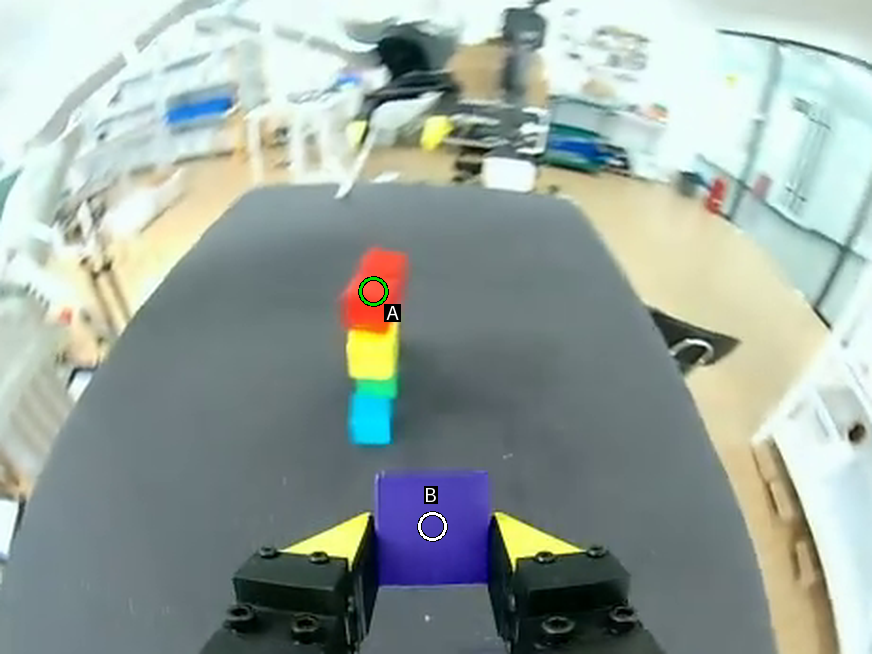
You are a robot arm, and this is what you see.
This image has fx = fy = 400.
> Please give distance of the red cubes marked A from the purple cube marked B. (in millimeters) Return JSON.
{"answer_mm": 185}
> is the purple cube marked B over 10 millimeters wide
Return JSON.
{"answer": true}
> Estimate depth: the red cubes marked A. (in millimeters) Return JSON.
{"answer_mm": 261}
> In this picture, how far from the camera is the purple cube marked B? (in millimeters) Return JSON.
{"answer_mm": 111}
